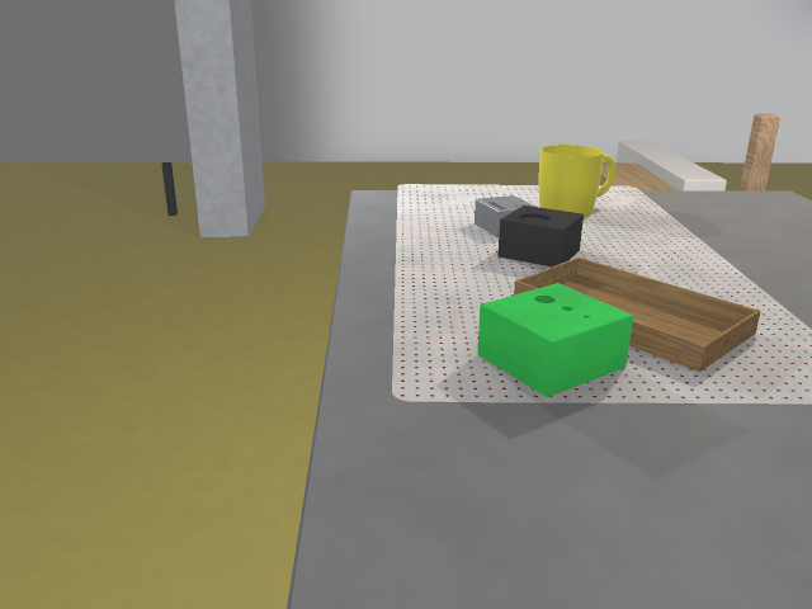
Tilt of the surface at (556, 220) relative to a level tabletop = 1 deg
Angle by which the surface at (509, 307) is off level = 0 deg
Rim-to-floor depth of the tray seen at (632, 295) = 1.9cm
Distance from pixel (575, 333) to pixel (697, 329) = 16.7cm
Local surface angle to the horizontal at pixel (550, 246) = 90 deg
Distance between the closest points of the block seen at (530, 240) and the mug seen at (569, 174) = 10.9cm
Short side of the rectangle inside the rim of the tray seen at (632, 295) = 9.6cm
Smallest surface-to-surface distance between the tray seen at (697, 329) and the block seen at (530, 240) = 2.6cm
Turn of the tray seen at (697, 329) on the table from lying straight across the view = 47 deg
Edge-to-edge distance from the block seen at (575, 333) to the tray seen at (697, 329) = 2.3cm
